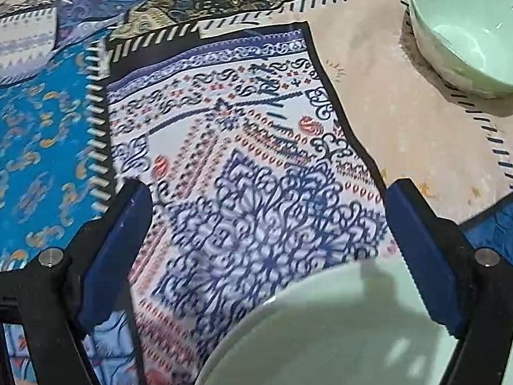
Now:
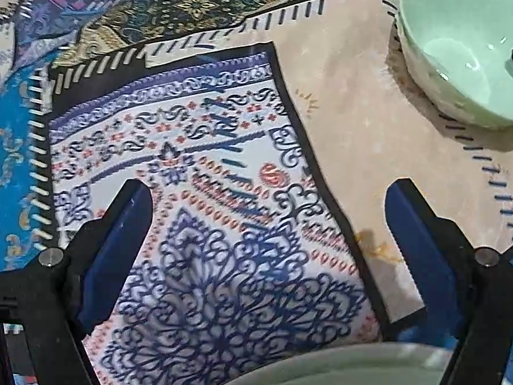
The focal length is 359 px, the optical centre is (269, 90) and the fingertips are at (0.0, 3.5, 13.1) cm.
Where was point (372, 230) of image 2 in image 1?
[392, 169]
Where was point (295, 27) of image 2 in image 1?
[324, 10]
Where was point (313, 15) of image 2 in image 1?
[339, 1]
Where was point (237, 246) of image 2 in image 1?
[282, 179]
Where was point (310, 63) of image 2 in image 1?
[338, 39]
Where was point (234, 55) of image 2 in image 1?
[275, 31]
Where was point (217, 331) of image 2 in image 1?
[266, 251]
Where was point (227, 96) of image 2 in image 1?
[269, 63]
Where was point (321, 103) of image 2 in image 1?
[347, 71]
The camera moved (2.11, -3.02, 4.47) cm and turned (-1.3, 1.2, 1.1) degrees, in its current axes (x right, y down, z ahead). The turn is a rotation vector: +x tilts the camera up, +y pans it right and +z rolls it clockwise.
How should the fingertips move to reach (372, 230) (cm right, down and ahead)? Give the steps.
Match in image 1: (392, 169)
Lens distortion: too large to triangulate
Depth by eye ≈ 17.5 cm
Right of the camera ≈ 5.5 cm
Down from the camera ≈ 7.4 cm
Offset = (right, down, depth) - fingertips = (5.5, 7.4, 17.5) - (0.0, 3.5, 13.1) = (5.5, 3.9, 4.4) cm
Would the fingertips close on that exact spot? no
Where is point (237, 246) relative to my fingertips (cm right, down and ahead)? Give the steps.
Match in image 1: (282, 179)
Lens distortion: too large to triangulate
Depth by eye ≈ 17.1 cm
Right of the camera ≈ -1.7 cm
Down from the camera ≈ 8.0 cm
Offset = (right, down, depth) - fingertips = (-1.7, 8.0, 17.1) - (0.0, 3.5, 13.1) = (-1.7, 4.5, 4.0) cm
Would the fingertips close on that exact spot? no
